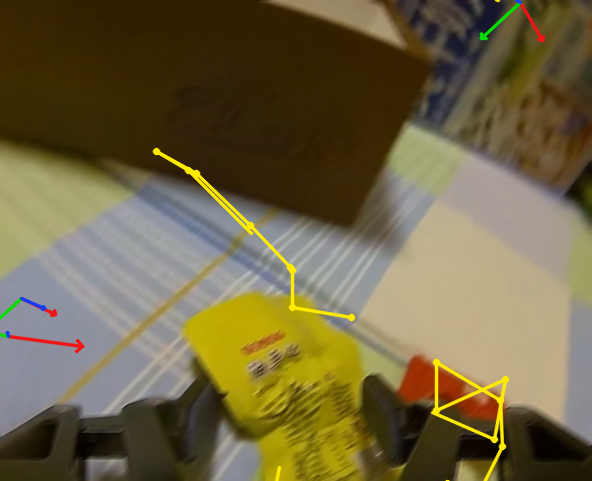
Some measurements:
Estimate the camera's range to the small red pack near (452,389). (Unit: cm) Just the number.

17

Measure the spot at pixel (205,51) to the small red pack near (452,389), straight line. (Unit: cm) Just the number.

20

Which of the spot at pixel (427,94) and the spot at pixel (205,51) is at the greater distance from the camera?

spot at pixel (427,94)

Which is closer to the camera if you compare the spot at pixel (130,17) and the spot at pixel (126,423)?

spot at pixel (126,423)

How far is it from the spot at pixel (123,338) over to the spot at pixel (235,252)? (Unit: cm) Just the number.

8

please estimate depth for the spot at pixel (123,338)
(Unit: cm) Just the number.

16

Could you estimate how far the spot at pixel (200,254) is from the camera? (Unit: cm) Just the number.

21

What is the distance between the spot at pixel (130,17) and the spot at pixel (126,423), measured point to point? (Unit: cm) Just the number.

19

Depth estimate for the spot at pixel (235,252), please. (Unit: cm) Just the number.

22

